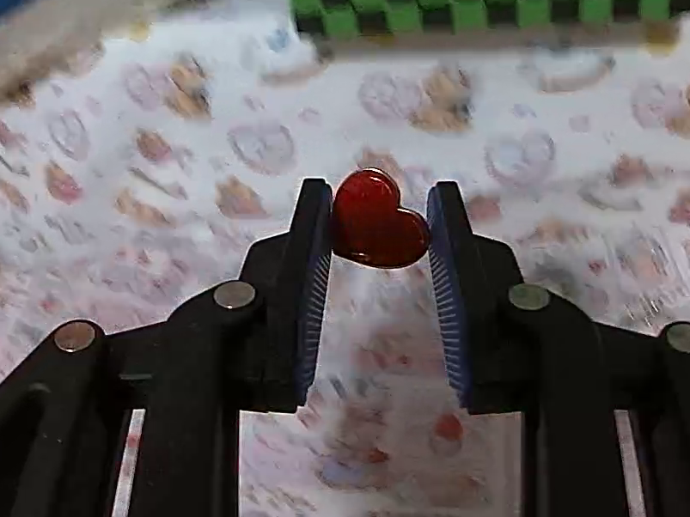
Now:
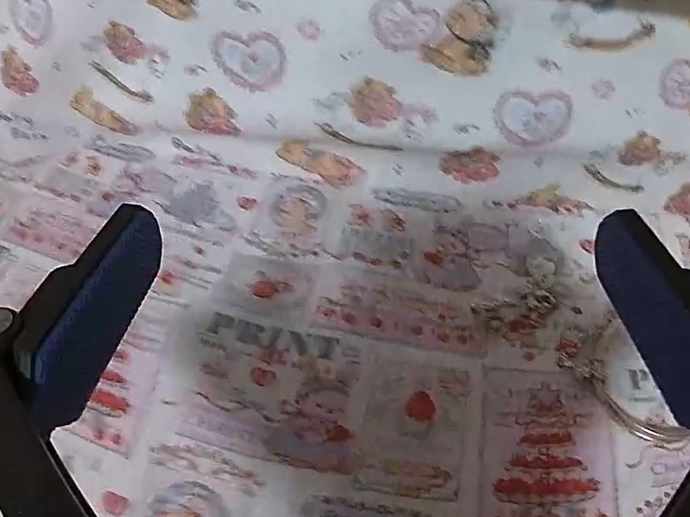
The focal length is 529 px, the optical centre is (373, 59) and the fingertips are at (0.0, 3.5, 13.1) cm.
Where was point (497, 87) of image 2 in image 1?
[483, 139]
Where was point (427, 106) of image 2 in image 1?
[425, 166]
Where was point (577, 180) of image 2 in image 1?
[576, 209]
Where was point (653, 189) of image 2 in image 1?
[651, 204]
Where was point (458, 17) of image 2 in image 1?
[435, 85]
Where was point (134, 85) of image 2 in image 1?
[168, 183]
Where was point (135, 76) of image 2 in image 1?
[167, 175]
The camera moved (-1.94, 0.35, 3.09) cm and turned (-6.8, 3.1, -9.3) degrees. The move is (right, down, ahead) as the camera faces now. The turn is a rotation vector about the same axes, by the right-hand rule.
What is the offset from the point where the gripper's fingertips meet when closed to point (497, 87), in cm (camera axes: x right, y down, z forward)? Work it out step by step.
Same point in image 1: (483, 139)
Lens distortion: small
Corrected for the turn = (483, 139) rotated by (6.8, -3.1, 9.3) degrees = (443, 89)
Disparity in x = 443 - 497 = -54 px
Pixels from centre = 443 - 373 = 70 px
Depth = (focal length * move right - pixels from centre * move ahead) / disparity = (529 * (-1.94) - 70 * 3.09) / (-54) = (-1026.26 - 216.3) / (-54) = -1242.56 / (-54) = 23.0 cm
Right of the camera = (x - centre x) * depth / focal length = (497 - 373) * 23.0 / 529 = 5.4 cm
Down from the camera = (y - centre y) * depth / focal length = (87 - 59) * 23.0 / 529 = 1.2 cm
Offset = (right, down, depth) - fingertips = (5.4, 1.2, 23.0) - (0.0, 3.5, 13.1) = (5.4, -2.3, 9.9) cm
Would the fingertips close on that exact spot? no
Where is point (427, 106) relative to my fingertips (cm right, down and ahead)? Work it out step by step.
Same point in image 1: (425, 166)
Lens distortion: small
Corrected for the turn = (425, 166) rotated by (6.8, -3.1, 9.3) degrees = (383, 106)
Disparity in x = 383 - 427 = -44 px
Pixels from centre = 383 - 373 = 10 px
Depth = (focal length * move right - pixels from centre * move ahead) / disparity = (529 * (-1.94) - 10 * 3.09) / (-44) = (-1026.26 - 30.9) / (-44) = -1057.16 / (-44) = 24.0 cm
Right of the camera = (x - centre x) * depth / focal length = (427 - 373) * 24.0 / 529 = 2.4 cm
Down from the camera = (y - centre y) * depth / focal length = (106 - 59) * 24.0 / 529 = 2.1 cm
Offset = (right, down, depth) - fingertips = (2.4, 2.1, 24.0) - (0.0, 3.5, 13.1) = (2.4, -1.4, 10.9) cm
Would the fingertips close on that exact spot? no
